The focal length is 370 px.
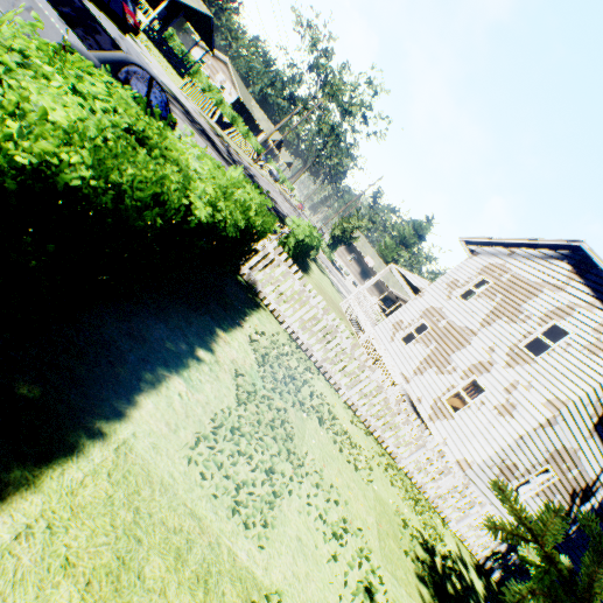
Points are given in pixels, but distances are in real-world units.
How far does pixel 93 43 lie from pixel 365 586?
930 centimetres

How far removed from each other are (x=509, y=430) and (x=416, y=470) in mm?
3931

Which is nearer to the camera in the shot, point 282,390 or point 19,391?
point 19,391

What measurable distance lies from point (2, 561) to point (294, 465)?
3619 mm

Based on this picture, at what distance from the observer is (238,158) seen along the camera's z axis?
121ft

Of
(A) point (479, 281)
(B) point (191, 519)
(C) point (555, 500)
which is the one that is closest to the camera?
(B) point (191, 519)

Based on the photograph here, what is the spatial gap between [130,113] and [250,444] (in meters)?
3.78

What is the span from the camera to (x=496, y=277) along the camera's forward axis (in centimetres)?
1708

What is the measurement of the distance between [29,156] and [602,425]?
607 inches

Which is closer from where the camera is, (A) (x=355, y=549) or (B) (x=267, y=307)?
(A) (x=355, y=549)

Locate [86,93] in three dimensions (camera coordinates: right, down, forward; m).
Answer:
(-1.44, -1.40, 2.72)

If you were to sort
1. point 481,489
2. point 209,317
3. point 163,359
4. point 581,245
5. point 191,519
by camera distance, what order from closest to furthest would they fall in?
point 191,519, point 163,359, point 209,317, point 481,489, point 581,245

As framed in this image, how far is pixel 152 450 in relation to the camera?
11.2 feet

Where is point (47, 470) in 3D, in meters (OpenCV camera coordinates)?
(-1.71, 1.15, 2.57)

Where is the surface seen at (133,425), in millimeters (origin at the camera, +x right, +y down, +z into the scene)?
(-1525, 1139, 3449)

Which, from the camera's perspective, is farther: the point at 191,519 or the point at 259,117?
the point at 259,117

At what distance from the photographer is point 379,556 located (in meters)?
5.52

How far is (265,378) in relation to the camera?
6609 millimetres

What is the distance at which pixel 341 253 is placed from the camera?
6322cm

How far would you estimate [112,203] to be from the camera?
259 centimetres

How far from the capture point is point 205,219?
4.14 m

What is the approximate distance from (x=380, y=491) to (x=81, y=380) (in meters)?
6.42

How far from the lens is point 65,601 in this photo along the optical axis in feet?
6.99
